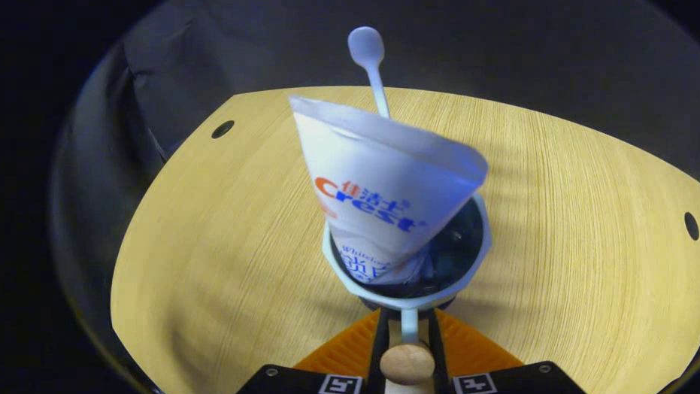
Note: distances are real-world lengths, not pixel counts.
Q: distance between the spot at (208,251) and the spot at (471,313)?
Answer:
28.5 cm
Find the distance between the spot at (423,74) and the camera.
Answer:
27.9 cm
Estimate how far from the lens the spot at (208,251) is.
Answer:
24.9 cm
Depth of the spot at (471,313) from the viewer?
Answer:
14.4 cm
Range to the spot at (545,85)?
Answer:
19.2 cm
